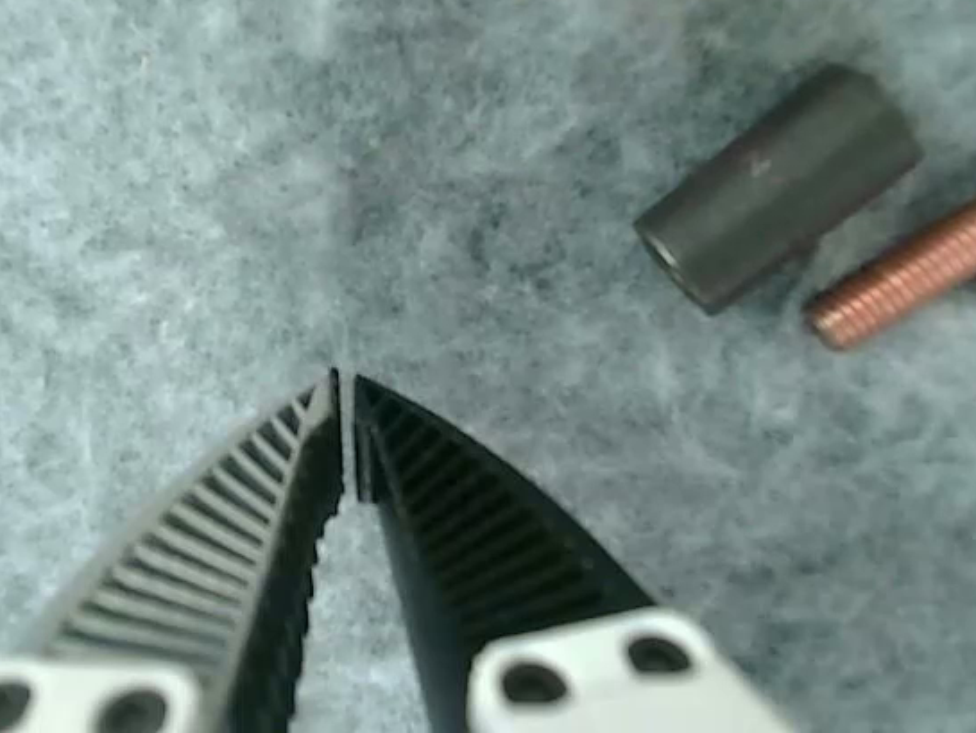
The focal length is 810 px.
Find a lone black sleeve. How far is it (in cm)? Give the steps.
Position in the image: (776, 185)
Endpoints: (739, 136), (821, 238)
Size in pixels = sqrt((821 - 739)^2 + (238 - 136)^2) = 131 px
Actual size: about 1.7 cm
Depth = focal length * actual size / size in pixels = 810 * 1.7 / 131 = 10.5 cm
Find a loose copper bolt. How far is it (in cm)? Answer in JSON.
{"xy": [910, 289], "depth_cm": 11.4}
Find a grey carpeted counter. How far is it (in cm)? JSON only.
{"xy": [124, 90], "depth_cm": 12.0}
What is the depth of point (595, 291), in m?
0.125
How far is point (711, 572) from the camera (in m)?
0.138
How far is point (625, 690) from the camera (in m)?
0.067
